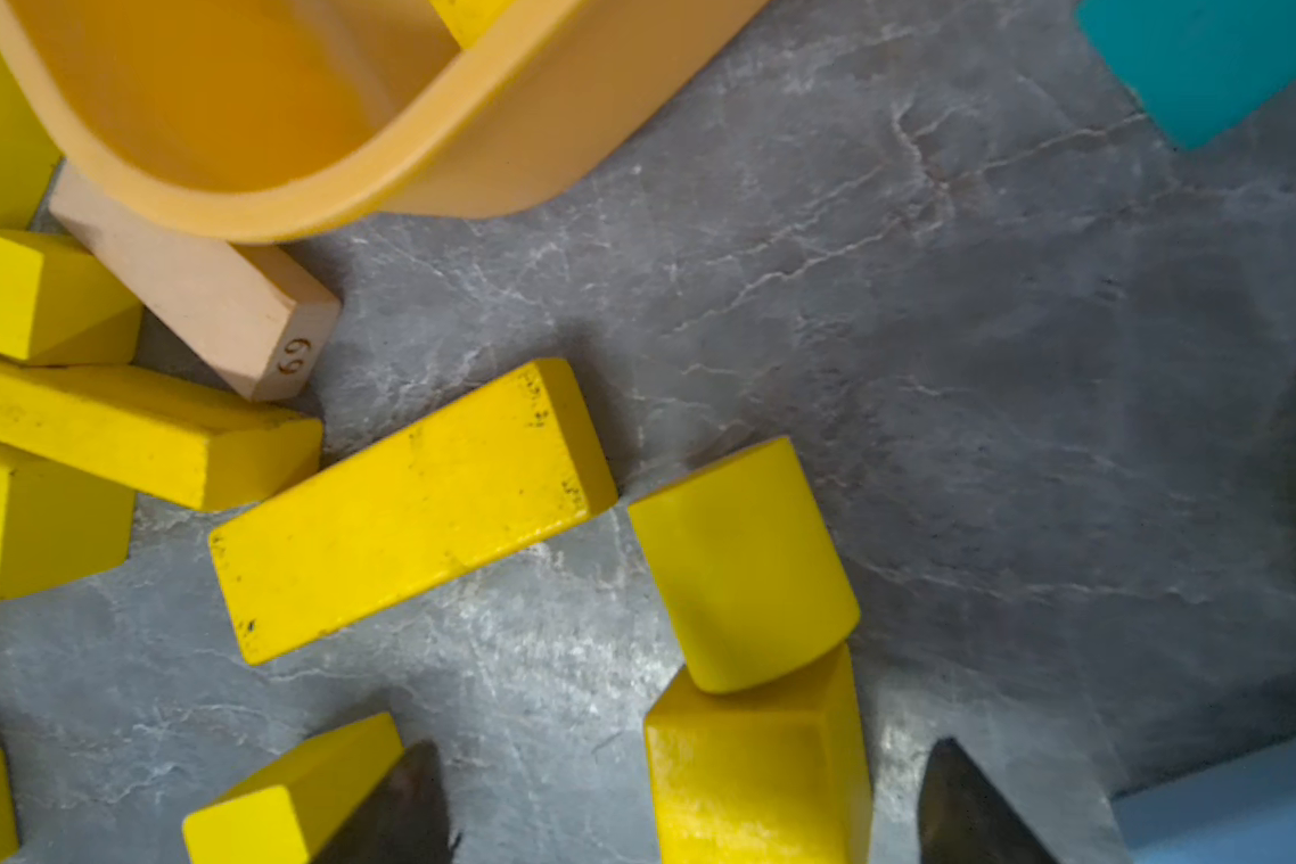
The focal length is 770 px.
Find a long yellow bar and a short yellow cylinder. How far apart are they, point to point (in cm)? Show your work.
Long yellow bar: pixel (411, 507), depth: about 15.1 cm
Short yellow cylinder: pixel (741, 568), depth: about 11.8 cm
Offset in the image plane: about 6.2 cm
Depth offset = 15.1 - 11.8 = 3.3 cm
Straight-line distance = sqrt(offset in the image plane^2 + depth offset^2) = sqrt(6.2^2 + 3.3^2) = 7.0 cm
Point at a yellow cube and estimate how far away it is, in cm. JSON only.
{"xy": [759, 804], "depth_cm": 11.5}
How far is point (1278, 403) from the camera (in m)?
0.119
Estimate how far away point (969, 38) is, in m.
0.131
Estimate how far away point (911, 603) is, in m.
0.136
